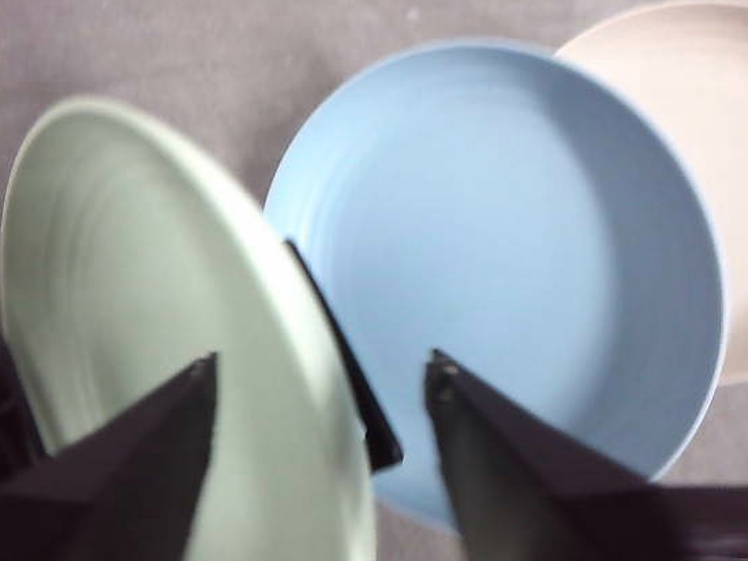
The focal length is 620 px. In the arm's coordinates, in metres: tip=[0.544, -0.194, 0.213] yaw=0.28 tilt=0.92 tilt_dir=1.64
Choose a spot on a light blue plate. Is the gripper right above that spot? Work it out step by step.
Light blue plate: pixel (481, 208)
Where the gripper would land: (319, 375)
Offset right in the image ≈ 0.091 m
Offset up in the image ≈ 0.107 m
Image right, in the arm's axes = (cos(yaw), sin(yaw)) = (cos(0.28), sin(0.28)) = (0.961, 0.276)
Image up, in the arm's axes = (-sin(yaw), cos(yaw)) = (-0.276, 0.961)
Move = offset right × image right + offset up × image up = 0.091 × (0.961, 0.276) + 0.107 × (-0.276, 0.961) = (0.058, 0.128) m
Target = tip + move = (0.544, -0.194) + (0.058, 0.128) = (0.602, -0.066) m
Distance to move = √(0.058² + 0.128²) = 0.141 m
Lined up (within 0.02 m)? 0.141 ≥ 0.02, so no
